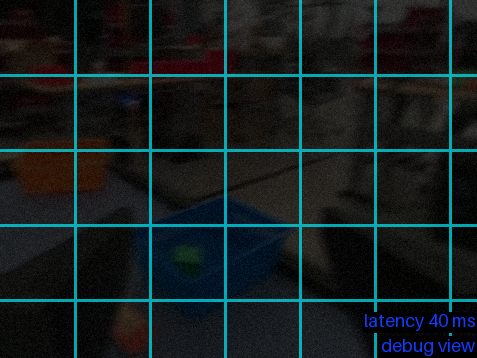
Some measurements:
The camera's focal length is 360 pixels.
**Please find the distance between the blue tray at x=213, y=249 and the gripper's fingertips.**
352 millimetres

